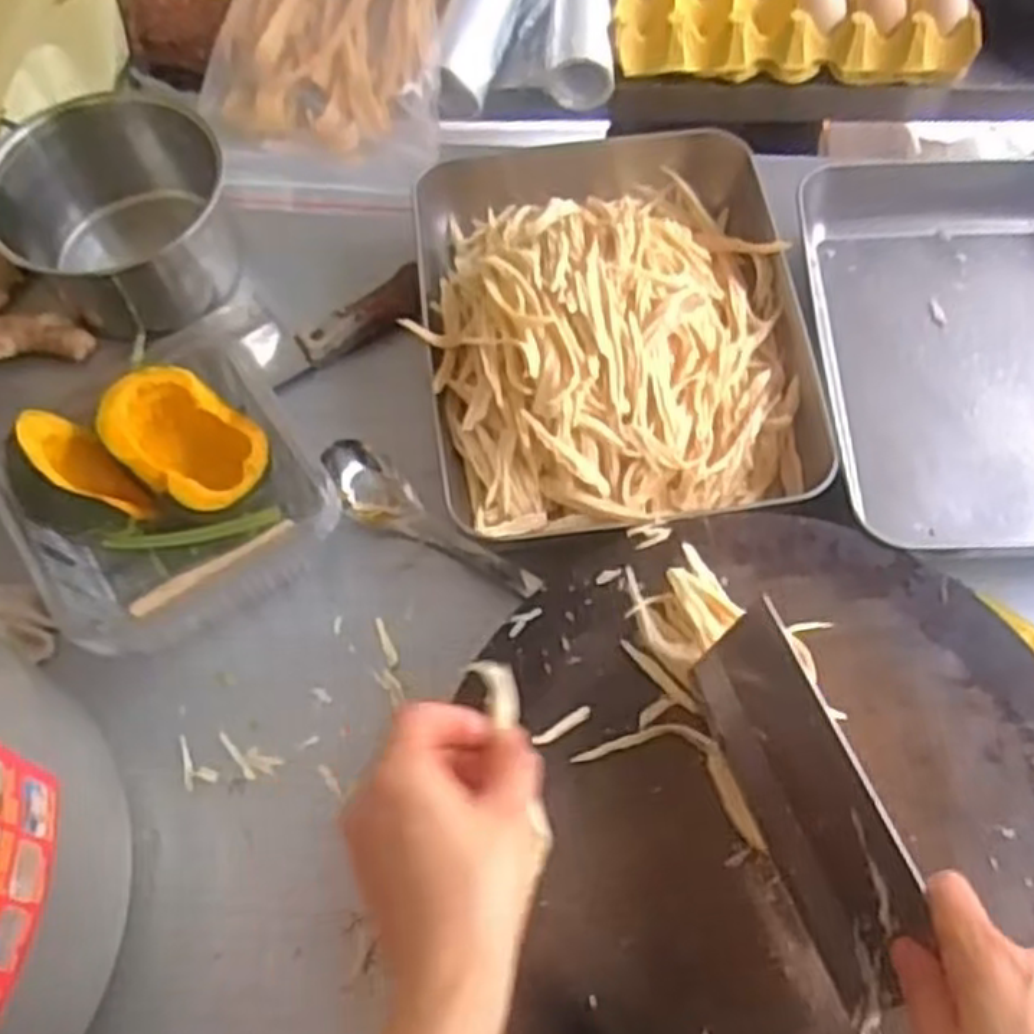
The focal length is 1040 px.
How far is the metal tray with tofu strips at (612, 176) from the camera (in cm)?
66.9
